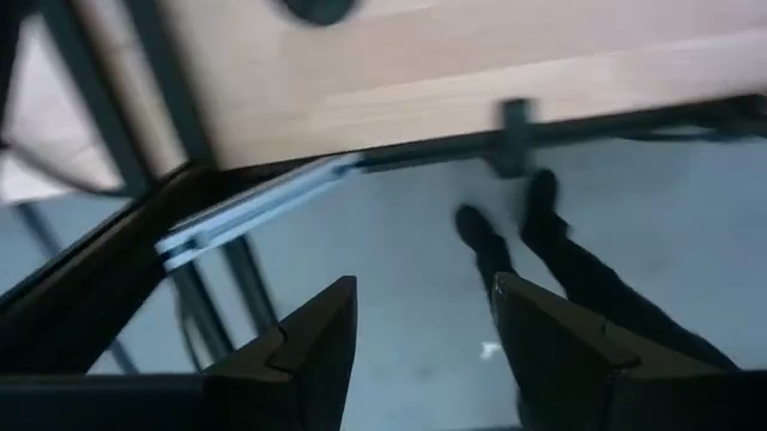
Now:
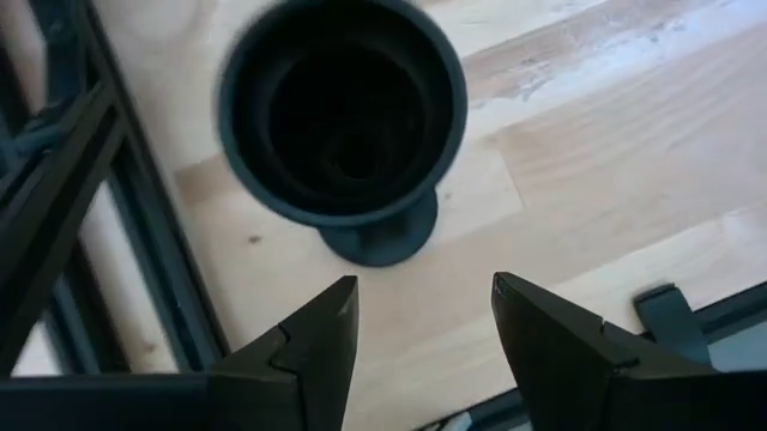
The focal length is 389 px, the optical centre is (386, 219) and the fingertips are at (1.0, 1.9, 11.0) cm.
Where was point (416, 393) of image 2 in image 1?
[324, 132]
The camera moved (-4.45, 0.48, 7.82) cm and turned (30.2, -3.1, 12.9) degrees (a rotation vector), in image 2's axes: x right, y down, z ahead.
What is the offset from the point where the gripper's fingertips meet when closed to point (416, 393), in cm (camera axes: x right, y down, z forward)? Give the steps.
Same point in image 1: (324, 132)
Lens distortion: small
Without the rotation = (324, 132) rotated by (-30.2, 3.1, -12.9) degrees = (350, 355)
Disparity in x = 350 − 416 = -66 px
Pixels from centre = 350 − 386 = -36 px
Depth = (focal length × move right − pixels from centre × move ahead) / disparity = (389 × (-4.45) − (-36) × 7.82) / (-66) = (-1731.05 − (-281.52)) / (-66) = -1449.53 / (-66) = 22.0 cm
Right of the camera = (x − centre x) × depth / focal length = (416 − 386) × 22.0 / 389 = 1.7 cm
Down from the camera = (y − centre y) × depth / focal length = (393 − 219) × 22.0 / 389 = 9.8 cm
Offset = (right, down, depth) − fingertips = (1.7, 9.8, 22.0) − (1.0, 1.9, 11.0) = (0.7, 7.9, 11.0) cm
Between the fingers? no
